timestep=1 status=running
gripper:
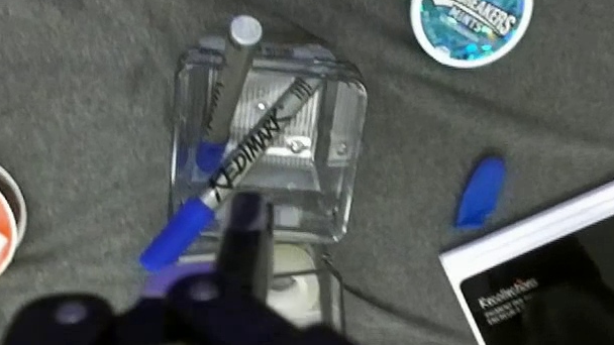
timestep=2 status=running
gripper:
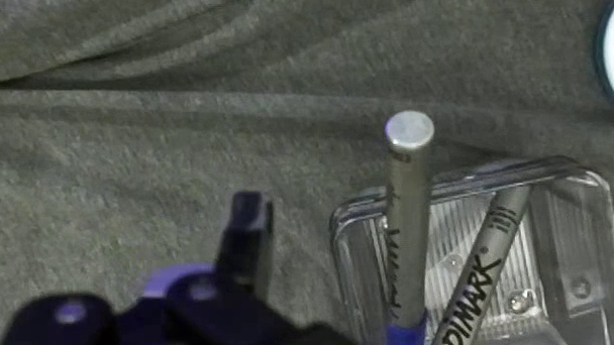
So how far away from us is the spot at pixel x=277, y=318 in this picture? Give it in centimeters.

10.9 cm

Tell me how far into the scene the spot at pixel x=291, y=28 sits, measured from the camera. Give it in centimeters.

34.5 cm

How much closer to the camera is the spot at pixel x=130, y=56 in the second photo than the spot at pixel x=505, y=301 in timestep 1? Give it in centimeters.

21.3 cm

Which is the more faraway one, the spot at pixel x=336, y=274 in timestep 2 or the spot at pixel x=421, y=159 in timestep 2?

the spot at pixel x=336, y=274 in timestep 2

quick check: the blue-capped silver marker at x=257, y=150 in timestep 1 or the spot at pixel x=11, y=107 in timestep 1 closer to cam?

the blue-capped silver marker at x=257, y=150 in timestep 1

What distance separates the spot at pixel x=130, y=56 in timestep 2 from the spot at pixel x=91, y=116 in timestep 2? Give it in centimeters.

3.5 cm

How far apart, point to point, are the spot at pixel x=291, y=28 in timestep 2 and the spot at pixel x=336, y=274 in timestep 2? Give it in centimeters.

12.3 cm

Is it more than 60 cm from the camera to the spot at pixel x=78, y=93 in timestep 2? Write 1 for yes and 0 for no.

0

